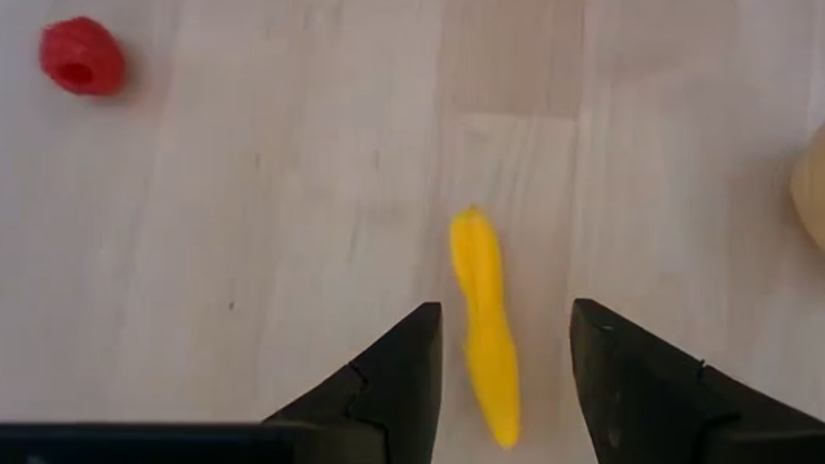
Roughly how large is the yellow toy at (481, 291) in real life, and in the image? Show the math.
Real size ≈ 7.0 cm
Endpoints: (470, 208), (504, 445)
Size in pixels = √((504 − 470)² + (445 − 208)²) = 239 px
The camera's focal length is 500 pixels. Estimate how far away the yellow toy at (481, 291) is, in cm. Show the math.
Distance = focal length × real size / size in pixels = 500 × 7.0 / 239 = 14.6 cm
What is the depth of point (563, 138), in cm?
15.9
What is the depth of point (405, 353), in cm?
7.9
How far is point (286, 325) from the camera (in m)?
0.157
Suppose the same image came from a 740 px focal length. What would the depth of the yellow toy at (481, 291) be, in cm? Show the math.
Distance = focal length × real size / size in pixels = 740 × 7.0 / 239 = 21.7 cm
